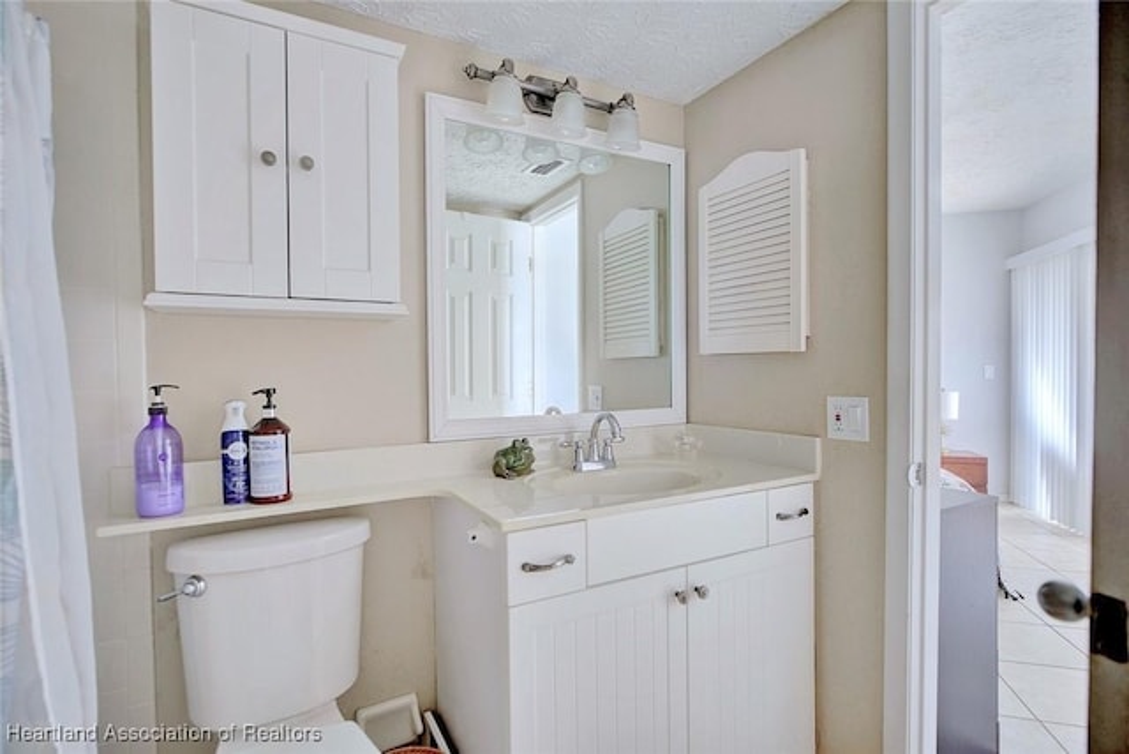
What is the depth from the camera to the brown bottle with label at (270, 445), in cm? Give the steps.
Opposite edges: (269, 387), (272, 503)
True size across the line of sight ≈ 26.8 cm
Size in pixels = √((272 - 269)² + (503 - 387)²) = 116 px
Focal length ≈ 530 px
Depth = focal length × true size / size in pixels = 530 × 26.8 / 116 = 122.4 cm
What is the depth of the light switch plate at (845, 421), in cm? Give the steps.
Opposite edges: (848, 396), (848, 441)
True size across the line of sight ≈ 12.0 cm
Size in pixels = 441 - 396 = 45 px
Depth = focal length × true size / size in pixels = 530 × 12.0 / 45 = 141.3 cm
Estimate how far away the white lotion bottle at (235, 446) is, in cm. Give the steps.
Opposite edges: (233, 400), (235, 504)
True size across the line of sight ≈ 23.9 cm
Size in pixels = √((235 - 233)² + (504 - 400)²) = 104 px
Depth = focal length × true size / size in pixels = 530 × 23.9 / 104 = 121.8 cm
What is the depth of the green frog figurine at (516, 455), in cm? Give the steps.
Opposite edges: (493, 458), (535, 458)
True size across the line of sight ≈ 12.2 cm
Size in pixels = 535 - 493 = 42 px
Depth = focal length × true size / size in pixels = 530 × 12.2 / 42 = 154.0 cm
